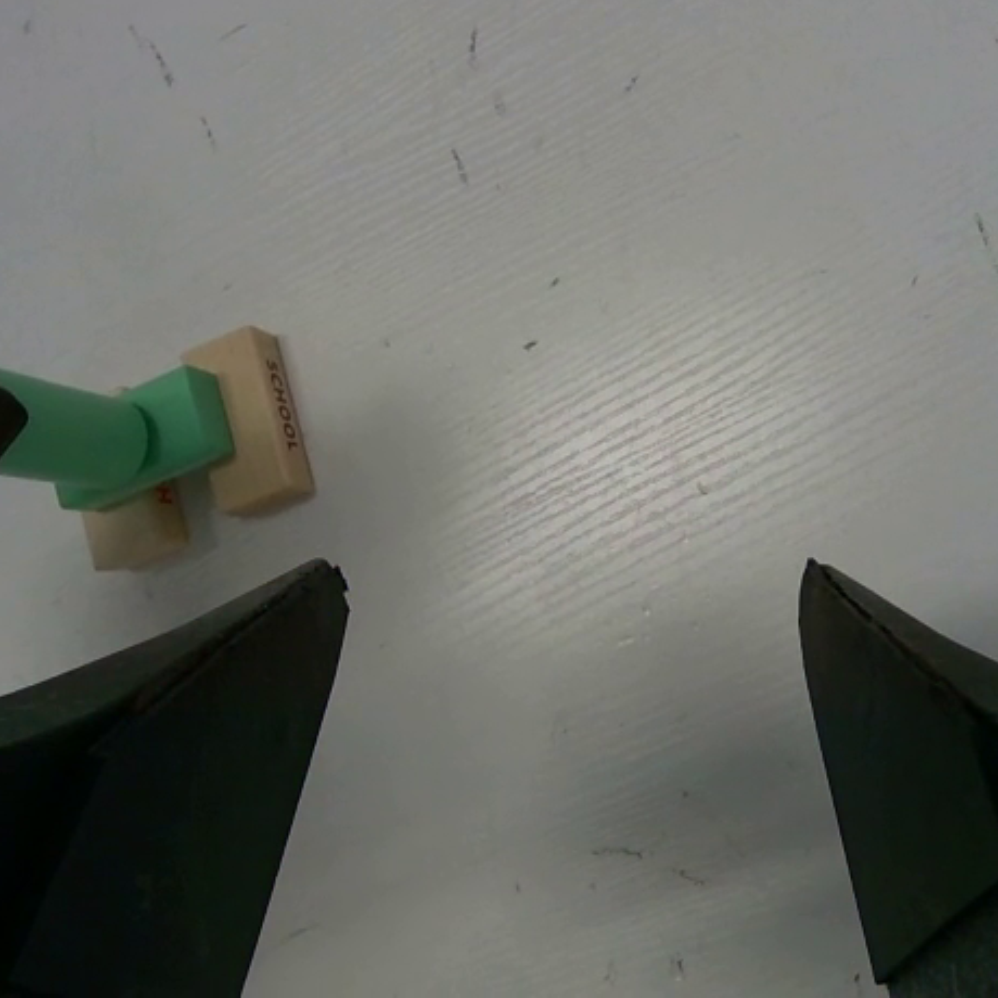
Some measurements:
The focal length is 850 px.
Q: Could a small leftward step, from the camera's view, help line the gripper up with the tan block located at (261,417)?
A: yes
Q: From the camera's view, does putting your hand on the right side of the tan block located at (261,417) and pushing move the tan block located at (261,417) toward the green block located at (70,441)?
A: yes
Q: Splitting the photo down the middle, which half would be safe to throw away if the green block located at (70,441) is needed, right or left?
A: right
